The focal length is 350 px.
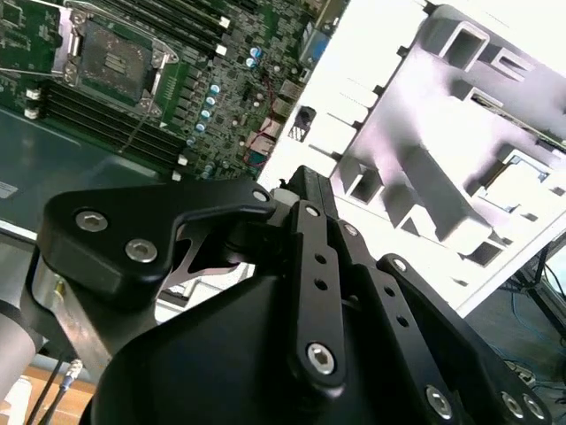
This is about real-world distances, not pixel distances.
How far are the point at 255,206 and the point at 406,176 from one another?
12.45 inches

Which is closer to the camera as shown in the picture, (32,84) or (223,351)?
(223,351)

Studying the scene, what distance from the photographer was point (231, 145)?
35.8 cm

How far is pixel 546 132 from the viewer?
351 mm

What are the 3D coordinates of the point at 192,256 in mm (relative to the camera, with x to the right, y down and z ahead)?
(-26, 13, 101)

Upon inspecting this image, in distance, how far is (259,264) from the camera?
0.11 metres

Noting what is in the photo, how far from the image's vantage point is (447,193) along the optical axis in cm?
28.8

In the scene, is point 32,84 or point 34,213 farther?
point 32,84

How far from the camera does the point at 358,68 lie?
334 millimetres

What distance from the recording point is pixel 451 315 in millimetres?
100

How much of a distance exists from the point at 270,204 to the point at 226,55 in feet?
0.81

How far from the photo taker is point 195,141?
0.36 m

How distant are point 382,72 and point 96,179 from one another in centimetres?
29.0

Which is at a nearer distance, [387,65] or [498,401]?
[498,401]

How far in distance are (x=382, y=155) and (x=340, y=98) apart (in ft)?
0.25

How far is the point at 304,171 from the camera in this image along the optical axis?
0.16 metres

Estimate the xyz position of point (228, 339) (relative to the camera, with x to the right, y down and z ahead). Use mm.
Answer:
(-10, 25, 67)
